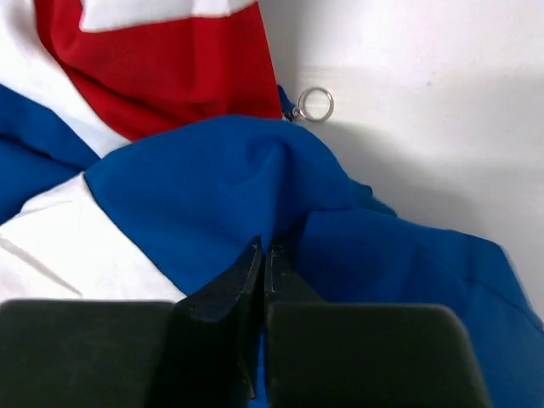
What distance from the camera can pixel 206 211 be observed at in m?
0.150

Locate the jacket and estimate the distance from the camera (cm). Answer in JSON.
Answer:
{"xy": [212, 171], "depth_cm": 14.9}

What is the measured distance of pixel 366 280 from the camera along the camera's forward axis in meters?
0.135

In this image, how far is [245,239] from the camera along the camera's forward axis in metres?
0.143

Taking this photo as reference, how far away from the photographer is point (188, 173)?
151 mm

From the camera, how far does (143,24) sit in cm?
14.2

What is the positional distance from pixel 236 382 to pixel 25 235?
0.170 meters

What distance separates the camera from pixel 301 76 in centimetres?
20.8

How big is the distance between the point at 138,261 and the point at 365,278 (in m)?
0.106

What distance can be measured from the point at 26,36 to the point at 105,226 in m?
0.102

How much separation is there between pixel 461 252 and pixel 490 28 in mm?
128

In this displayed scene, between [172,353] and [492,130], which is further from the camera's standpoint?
[492,130]

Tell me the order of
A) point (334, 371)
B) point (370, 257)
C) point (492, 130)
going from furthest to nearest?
point (492, 130), point (370, 257), point (334, 371)

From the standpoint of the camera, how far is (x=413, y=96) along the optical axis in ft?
0.635

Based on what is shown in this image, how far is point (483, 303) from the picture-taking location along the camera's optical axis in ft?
0.434

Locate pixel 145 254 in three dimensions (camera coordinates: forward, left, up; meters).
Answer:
(0.158, 0.063, -0.025)

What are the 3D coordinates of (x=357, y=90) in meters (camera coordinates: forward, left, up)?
(0.200, -0.047, 0.067)

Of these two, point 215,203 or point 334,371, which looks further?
point 215,203

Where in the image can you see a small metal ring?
[315,104]
